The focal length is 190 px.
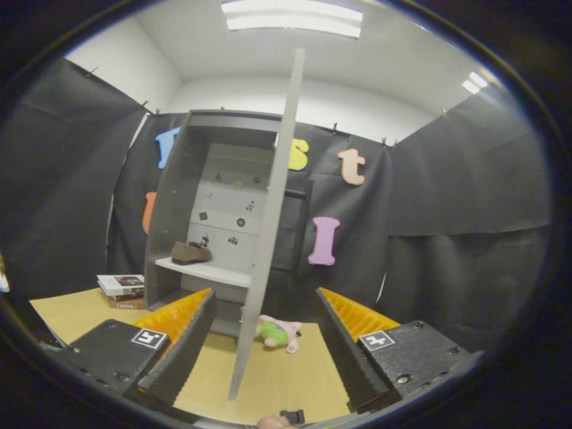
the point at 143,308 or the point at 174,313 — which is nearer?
the point at 174,313

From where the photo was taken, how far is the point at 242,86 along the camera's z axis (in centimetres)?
133.8

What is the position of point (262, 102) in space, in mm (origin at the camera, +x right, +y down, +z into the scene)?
(-160, -1047, 1293)

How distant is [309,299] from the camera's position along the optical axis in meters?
0.95

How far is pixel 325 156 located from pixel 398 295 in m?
0.99

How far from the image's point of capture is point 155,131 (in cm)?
103.4

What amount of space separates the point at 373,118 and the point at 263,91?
3.169 feet

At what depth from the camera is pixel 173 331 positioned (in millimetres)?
73

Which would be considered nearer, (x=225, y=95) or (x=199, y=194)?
(x=199, y=194)

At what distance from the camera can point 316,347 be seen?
57.3 cm

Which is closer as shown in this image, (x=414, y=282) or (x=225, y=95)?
(x=414, y=282)

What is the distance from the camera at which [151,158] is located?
1.00 metres

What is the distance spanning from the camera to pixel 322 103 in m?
1.28

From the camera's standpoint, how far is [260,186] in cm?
77.5

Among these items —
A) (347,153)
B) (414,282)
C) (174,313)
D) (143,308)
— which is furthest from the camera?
(347,153)

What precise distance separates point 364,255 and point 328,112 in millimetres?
1188

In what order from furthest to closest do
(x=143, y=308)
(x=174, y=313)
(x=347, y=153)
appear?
1. (x=347, y=153)
2. (x=143, y=308)
3. (x=174, y=313)

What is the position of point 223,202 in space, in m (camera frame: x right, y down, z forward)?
(-0.251, -0.058, 0.748)

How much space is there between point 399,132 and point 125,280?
2092 millimetres

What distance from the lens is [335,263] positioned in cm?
97.7

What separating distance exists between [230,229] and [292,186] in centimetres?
42.6

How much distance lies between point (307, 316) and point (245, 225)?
0.69 metres

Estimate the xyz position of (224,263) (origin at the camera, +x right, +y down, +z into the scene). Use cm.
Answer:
(-23.9, 22.0, 70.7)
